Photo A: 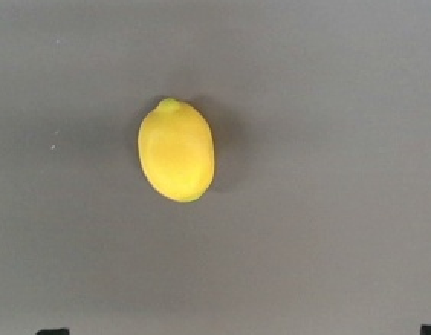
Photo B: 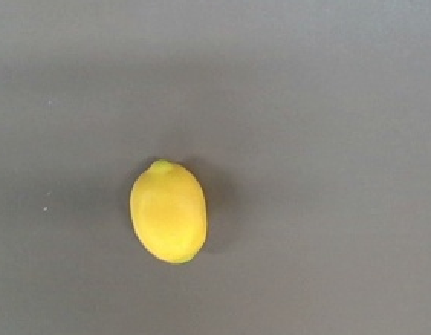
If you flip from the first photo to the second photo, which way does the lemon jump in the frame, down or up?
Down.

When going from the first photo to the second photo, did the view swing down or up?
Up.

